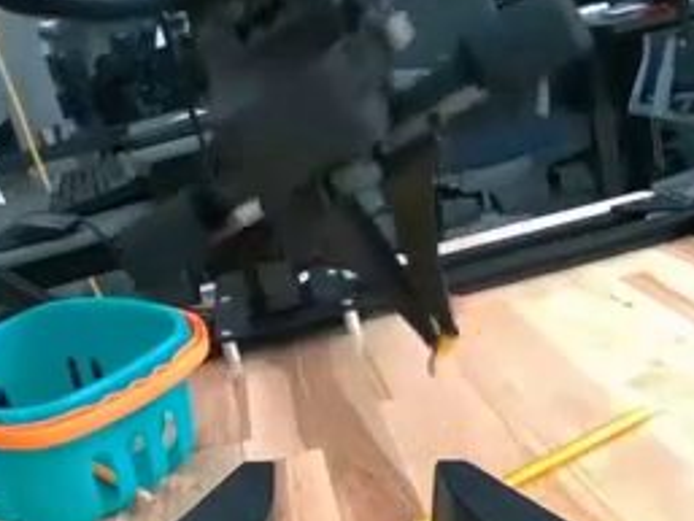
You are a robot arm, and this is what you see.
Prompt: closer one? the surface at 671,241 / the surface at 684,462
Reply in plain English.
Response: The closer one is the surface at 684,462.

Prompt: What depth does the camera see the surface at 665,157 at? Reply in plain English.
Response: The camera is 365 cm from the surface at 665,157.

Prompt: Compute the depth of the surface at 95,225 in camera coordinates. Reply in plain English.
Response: 122 cm, roughly.

